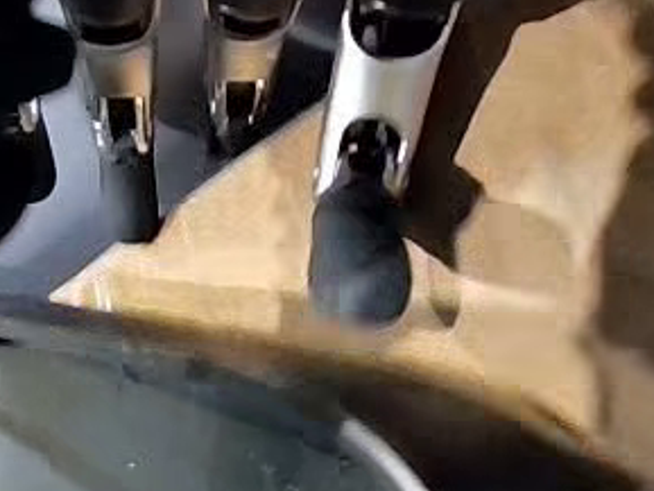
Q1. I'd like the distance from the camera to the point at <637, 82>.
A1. About 11.2 cm

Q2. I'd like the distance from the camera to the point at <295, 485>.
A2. About 14.2 cm

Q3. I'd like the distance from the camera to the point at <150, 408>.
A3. About 17.1 cm

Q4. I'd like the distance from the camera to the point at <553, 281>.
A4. About 11.8 cm

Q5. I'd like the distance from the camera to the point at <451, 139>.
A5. About 12.8 cm

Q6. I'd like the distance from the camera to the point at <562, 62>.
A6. About 11.8 cm

